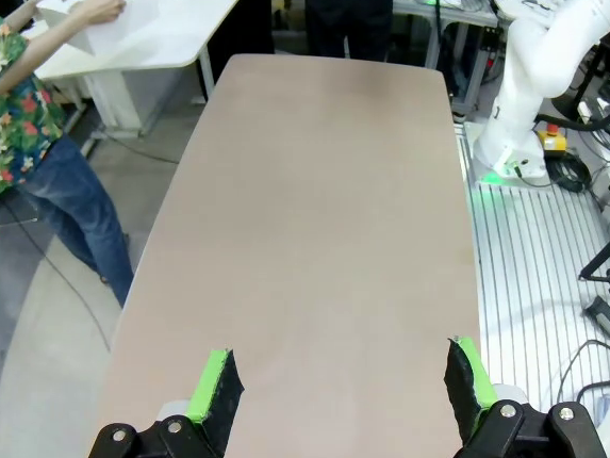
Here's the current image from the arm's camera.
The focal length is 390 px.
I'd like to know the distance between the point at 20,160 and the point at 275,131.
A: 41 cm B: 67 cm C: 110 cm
B
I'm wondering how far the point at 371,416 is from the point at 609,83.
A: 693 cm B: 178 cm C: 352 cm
C
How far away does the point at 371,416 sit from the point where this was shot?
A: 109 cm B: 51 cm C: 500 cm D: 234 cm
B
